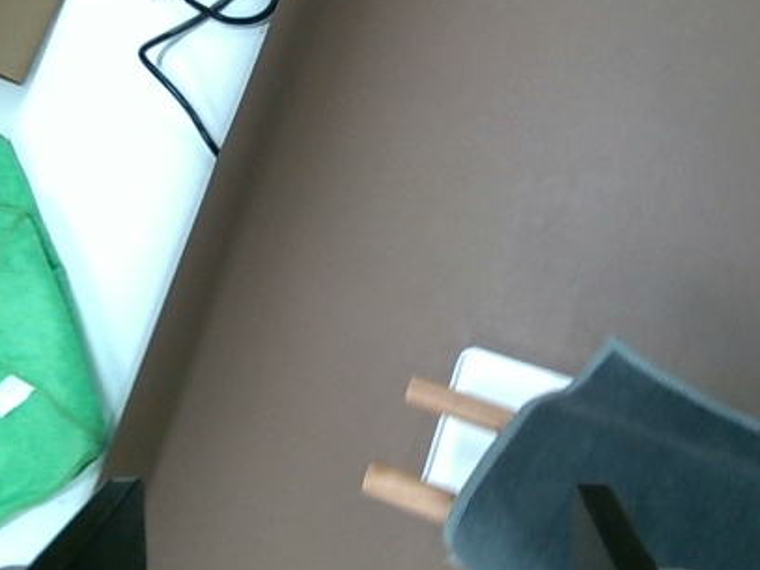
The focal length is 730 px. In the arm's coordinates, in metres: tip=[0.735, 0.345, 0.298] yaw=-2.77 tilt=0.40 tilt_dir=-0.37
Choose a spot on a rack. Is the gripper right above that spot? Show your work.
Rack: at (480, 423)
Where the gripper would land: (507, 418)
Gap right in the picture ~ -0.014 m
Gap up in the picture ~ -0.004 m
Picture right, in the arm's axes = (cos(yaw), sin(yaw)) = (cos(-2.77), sin(-2.77)) = (-0.932, -0.363)
Picture up, in the arm's axes = (-sin(yaw), cos(yaw)) = (0.363, -0.932)
Move = gap right * picture right + gap up * picture up = -0.014 * (-0.932, -0.363) + (-0.004) * (0.363, -0.932) = (0.012, 0.009) m
New position = tip + move = (0.735, 0.345) + (0.012, 0.009) = (0.747, 0.354) m
Distance to move = sqrt(0.012**2 + 0.009**2) = 0.015 m
Lined up (within 0.02 m)? 0.015 < 0.02, so yes
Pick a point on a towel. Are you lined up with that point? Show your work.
Towel: at (727, 513)
Where the gripper would land: (507, 418)
Gap right in the picture ~ 0.094 m
Gap up in the picture ~ -0.040 m
Picture right, in the arm's axes = (cos(yaw), sin(yaw)) = (cos(-2.77), sin(-2.77)) = (-0.932, -0.363)
Picture up, in the arm's axes = (-sin(yaw), cos(yaw)) = (0.363, -0.932)
Move = gap right * picture right + gap up * picture up = 0.094 * (-0.932, -0.363) + (-0.040) * (0.363, -0.932) = (-0.102, 0.003) m
New position = tip + move = (0.735, 0.345) + (-0.102, 0.003) = (0.633, 0.348) m
Distance to move = sqrt((-0.102)**2 + 0.003**2) = 0.102 m
Lined up (within 0.02 m)? 0.102 >= 0.02, so no
